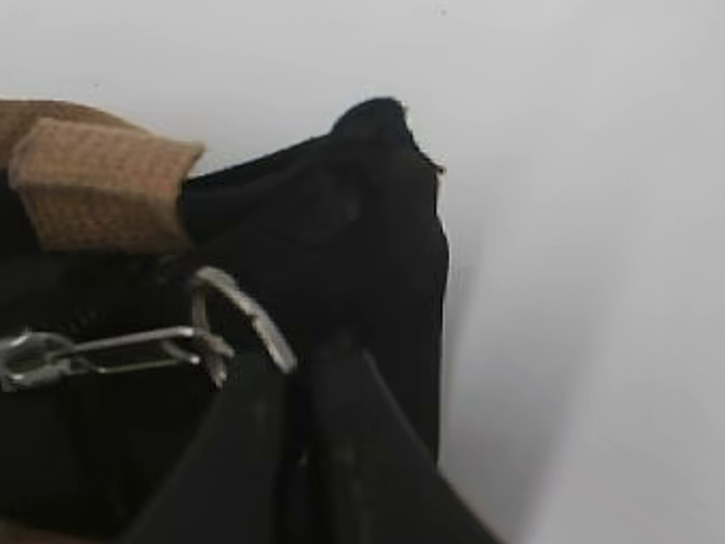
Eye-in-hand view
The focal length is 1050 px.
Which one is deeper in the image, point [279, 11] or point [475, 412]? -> Point [279, 11].
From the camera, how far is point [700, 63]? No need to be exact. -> 14 inches.
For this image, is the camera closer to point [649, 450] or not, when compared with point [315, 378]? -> No.
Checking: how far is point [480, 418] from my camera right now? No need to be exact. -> 12 inches.
